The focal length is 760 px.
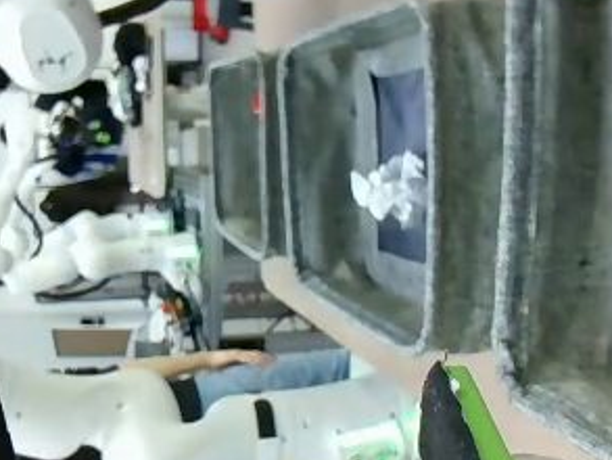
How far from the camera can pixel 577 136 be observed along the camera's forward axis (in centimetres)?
36.9

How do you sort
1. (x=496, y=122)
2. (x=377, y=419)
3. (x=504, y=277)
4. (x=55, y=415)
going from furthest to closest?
(x=377, y=419), (x=55, y=415), (x=496, y=122), (x=504, y=277)

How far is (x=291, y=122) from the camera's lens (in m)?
0.694

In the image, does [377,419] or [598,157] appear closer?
[598,157]

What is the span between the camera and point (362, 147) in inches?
27.61

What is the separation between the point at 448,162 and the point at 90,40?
13.16 inches

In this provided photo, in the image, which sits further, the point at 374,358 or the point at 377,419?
the point at 377,419

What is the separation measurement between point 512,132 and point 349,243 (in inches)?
14.36

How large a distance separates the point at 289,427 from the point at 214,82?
467 mm

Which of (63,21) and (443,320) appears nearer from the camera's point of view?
(443,320)

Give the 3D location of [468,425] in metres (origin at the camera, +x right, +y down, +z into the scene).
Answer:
(0.027, 0.031, 0.119)

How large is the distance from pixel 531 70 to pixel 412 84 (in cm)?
26.1

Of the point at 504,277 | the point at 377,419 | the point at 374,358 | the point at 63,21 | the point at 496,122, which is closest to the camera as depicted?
the point at 504,277

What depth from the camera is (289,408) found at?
986 mm

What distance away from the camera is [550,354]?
369mm

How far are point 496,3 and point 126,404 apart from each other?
2.321ft

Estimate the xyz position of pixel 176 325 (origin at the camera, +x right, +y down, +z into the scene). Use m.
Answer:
(-0.445, 0.332, 2.618)

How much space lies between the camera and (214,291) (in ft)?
7.567

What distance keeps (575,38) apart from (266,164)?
0.435 meters

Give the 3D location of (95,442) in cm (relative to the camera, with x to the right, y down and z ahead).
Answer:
(-26.9, 28.0, 94.7)

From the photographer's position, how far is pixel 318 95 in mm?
697

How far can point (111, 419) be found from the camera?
945 millimetres

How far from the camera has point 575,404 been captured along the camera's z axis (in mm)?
321
